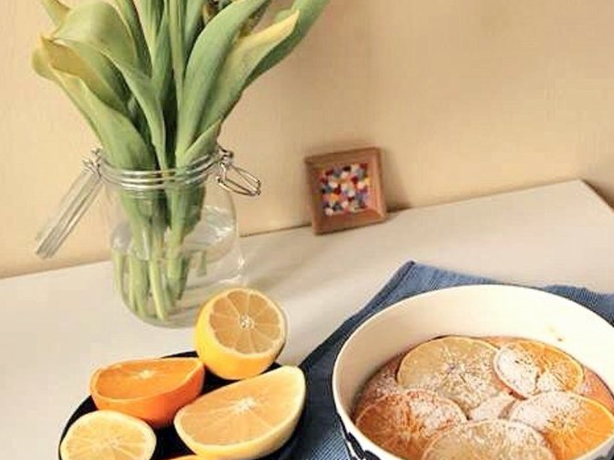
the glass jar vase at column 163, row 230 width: 0.122 meters
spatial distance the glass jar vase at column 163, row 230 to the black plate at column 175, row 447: 0.196 meters
